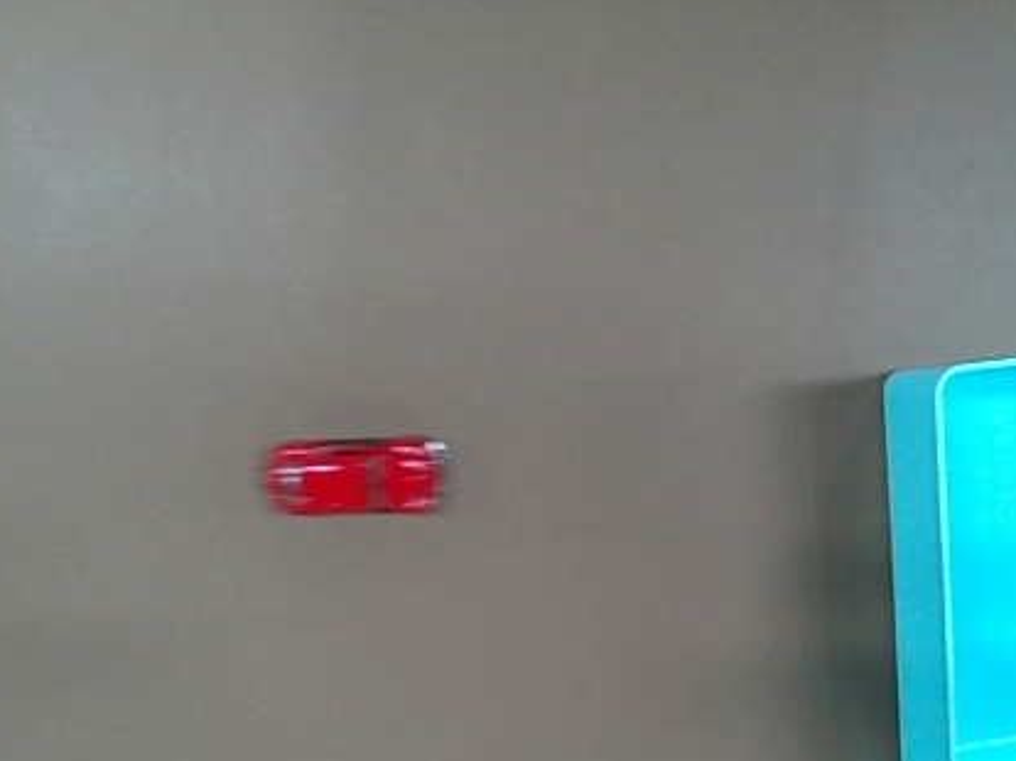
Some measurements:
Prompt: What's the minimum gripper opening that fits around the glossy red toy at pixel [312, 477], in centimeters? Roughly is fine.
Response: My estimate is 4 centimeters.

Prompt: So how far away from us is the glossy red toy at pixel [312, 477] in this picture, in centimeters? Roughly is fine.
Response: Roughly 59 centimeters.

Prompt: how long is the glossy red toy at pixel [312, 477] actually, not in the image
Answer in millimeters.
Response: Somewhere around 114 millimeters.

